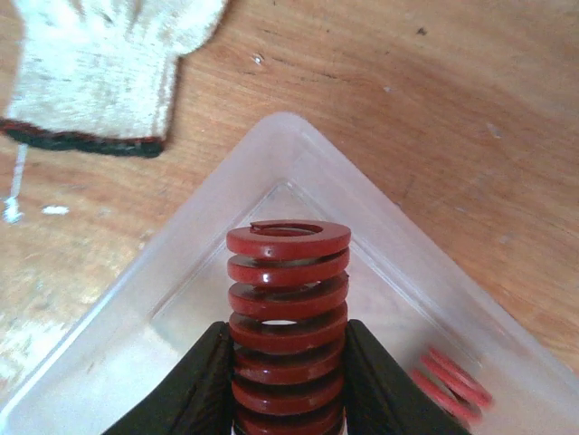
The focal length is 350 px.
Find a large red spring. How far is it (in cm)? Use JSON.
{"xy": [288, 321], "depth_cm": 7.8}
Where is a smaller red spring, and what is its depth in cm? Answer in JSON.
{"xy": [467, 398], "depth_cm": 13.0}
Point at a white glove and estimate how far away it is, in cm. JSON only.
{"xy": [95, 79], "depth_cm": 14.3}
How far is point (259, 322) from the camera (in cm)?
8.0
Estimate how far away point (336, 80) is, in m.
0.15
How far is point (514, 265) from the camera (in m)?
0.16
